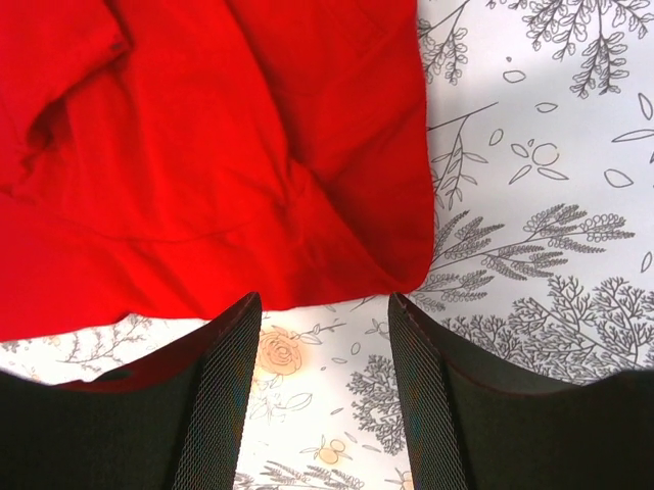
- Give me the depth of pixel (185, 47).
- 0.172 metres
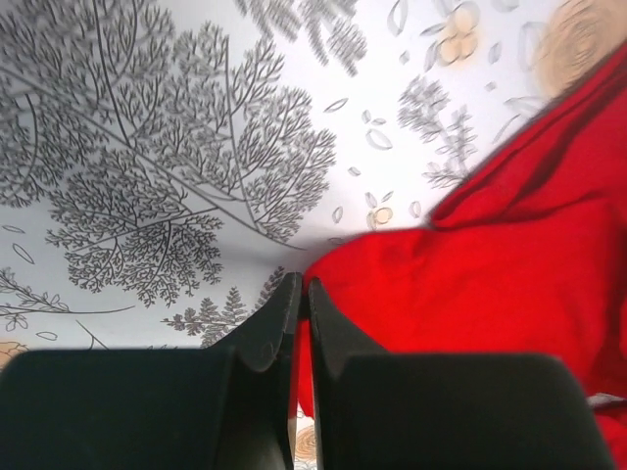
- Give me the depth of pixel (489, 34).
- 0.125 metres
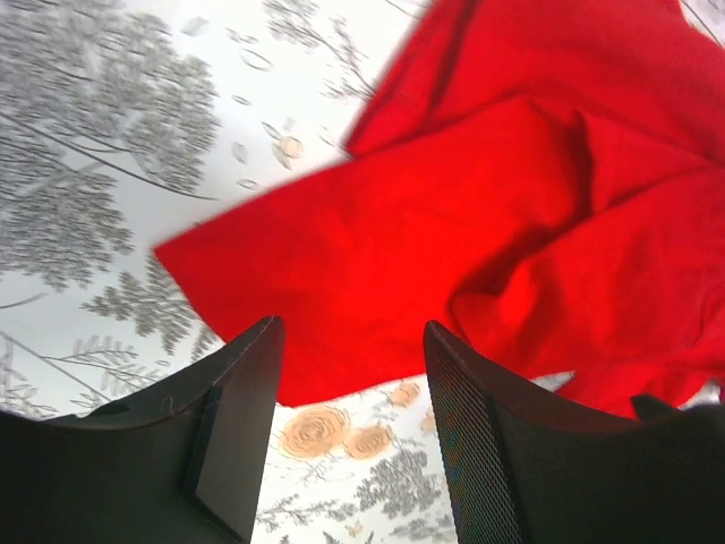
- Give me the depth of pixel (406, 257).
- 0.207 metres
